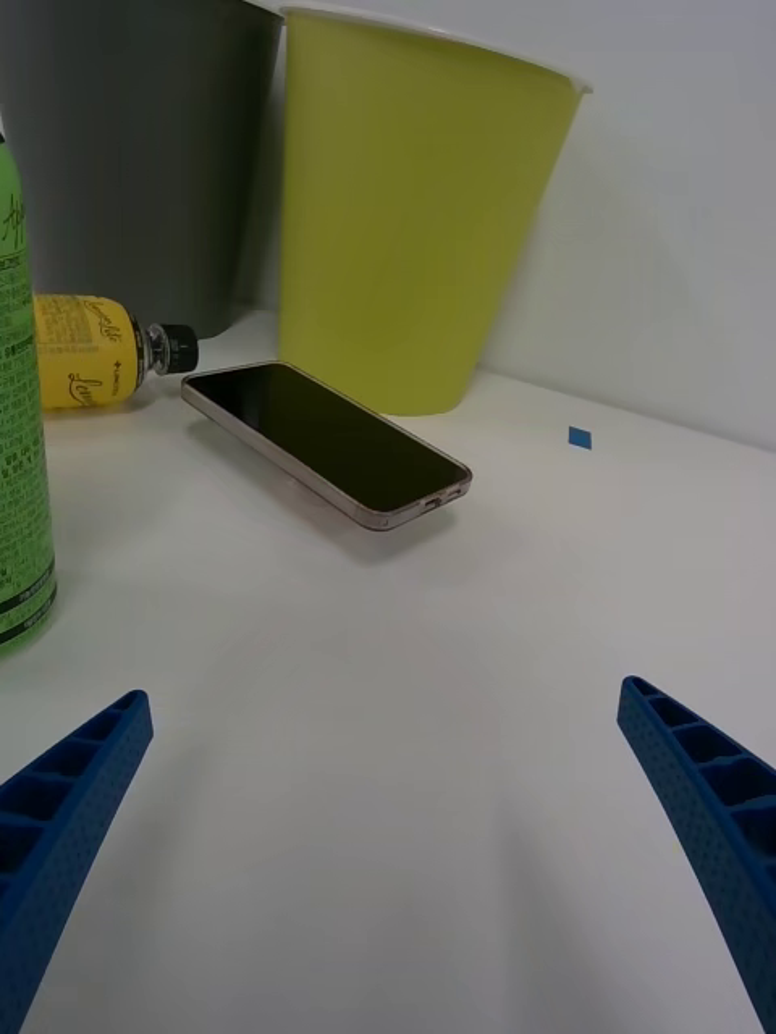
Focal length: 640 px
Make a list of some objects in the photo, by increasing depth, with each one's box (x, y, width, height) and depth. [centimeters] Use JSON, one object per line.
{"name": "black smartphone", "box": [181, 362, 291, 168], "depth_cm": 32.0}
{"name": "yellow bottle", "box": [34, 296, 165, 114], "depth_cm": 34.9}
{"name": "yellow-green bucket", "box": [280, 3, 310, 412], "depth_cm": 37.1}
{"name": "dark gray bucket", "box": [0, 0, 281, 336], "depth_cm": 40.0}
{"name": "small blue square", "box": [569, 427, 23, 22], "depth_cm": 51.6}

